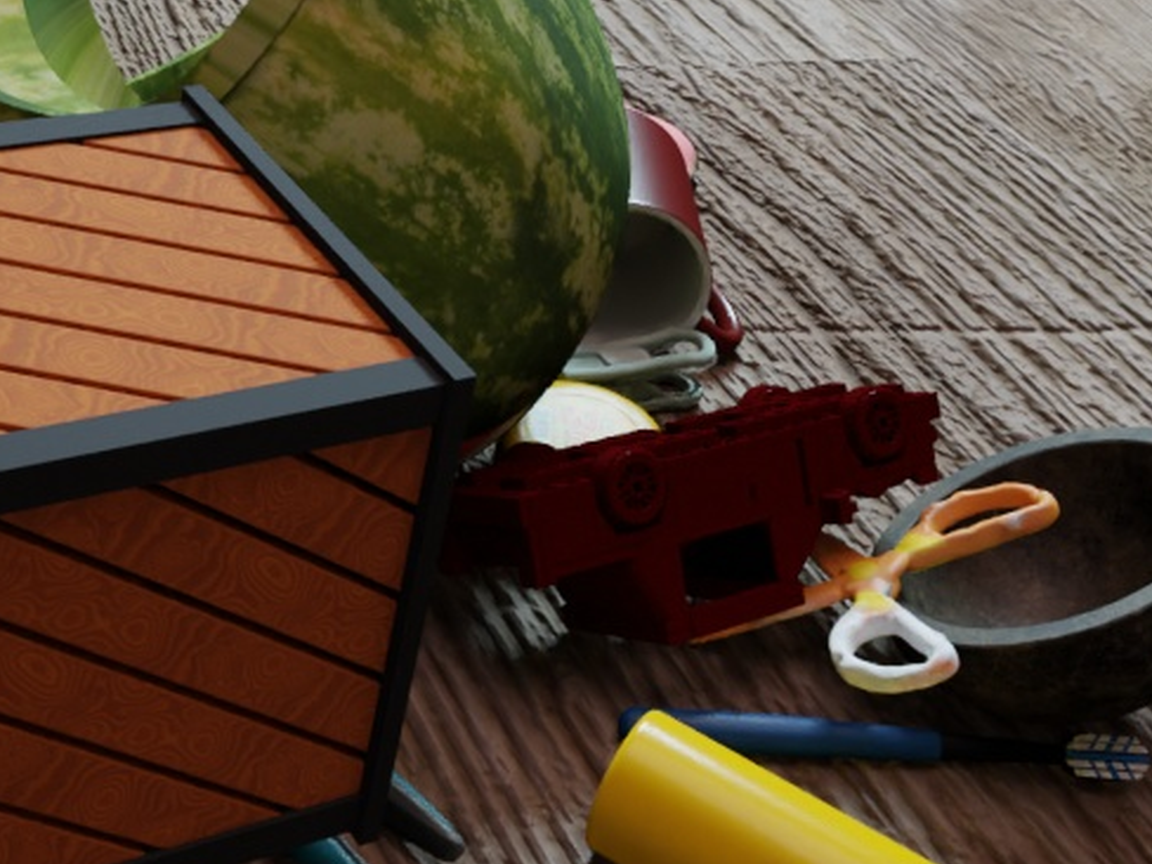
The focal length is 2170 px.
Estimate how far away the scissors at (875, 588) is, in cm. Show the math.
Edges: (693, 642), (1059, 504)
Actual size across the line of sight ~ 12.4 cm
Apparent size = sqrt((1059 - 693)**2 + (642 - 504)**2) = 391 px
Distance from the camera = focal length * actual size / apparent size = 2170 * 12.4 / 391 = 68.8 cm
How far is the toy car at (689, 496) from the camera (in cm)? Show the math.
Edges: (445, 569), (935, 452)
Actual size across the line of sight ~ 16.2 cm
Apparent size = sqrt((935 - 445)**2 + (569 - 452)**2) = 504 px
Distance from the camera = focal length * actual size / apparent size = 2170 * 16.2 / 504 = 69.8 cm
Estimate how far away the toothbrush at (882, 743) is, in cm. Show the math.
Edges: (701, 733), (1149, 760)
Actual size across the line of sight ~ 13.8 cm
Apparent size = sqrt((1149 - 701)**2 + (760 - 733)**2) = 449 px
Distance from the camera = focal length * actual size / apparent size = 2170 * 13.8 / 449 = 66.7 cm
